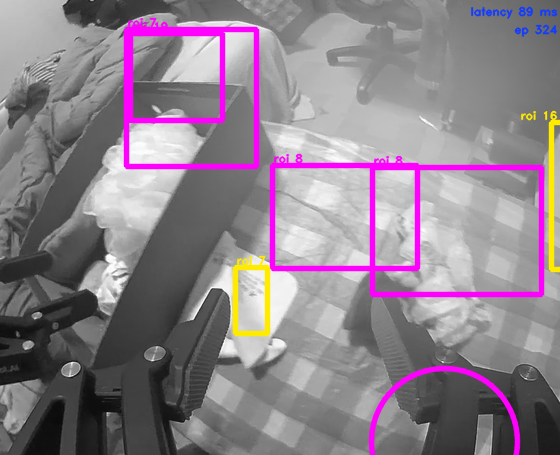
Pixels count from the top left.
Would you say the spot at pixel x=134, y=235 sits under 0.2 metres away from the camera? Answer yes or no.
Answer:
No
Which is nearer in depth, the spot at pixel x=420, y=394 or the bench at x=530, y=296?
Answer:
The nearer one is the spot at pixel x=420, y=394.
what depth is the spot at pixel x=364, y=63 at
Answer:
The spot at pixel x=364, y=63 sits about 1.365 metres away.
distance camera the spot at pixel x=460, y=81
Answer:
Maybe 0.813 metres.
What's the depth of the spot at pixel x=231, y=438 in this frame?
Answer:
Maybe 0.249 metres.
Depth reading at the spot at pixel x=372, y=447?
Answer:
Around 0.214 metres.
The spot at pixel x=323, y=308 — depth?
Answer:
Around 0.282 metres.
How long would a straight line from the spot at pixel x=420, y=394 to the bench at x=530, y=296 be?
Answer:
About 0.269 metres apart.
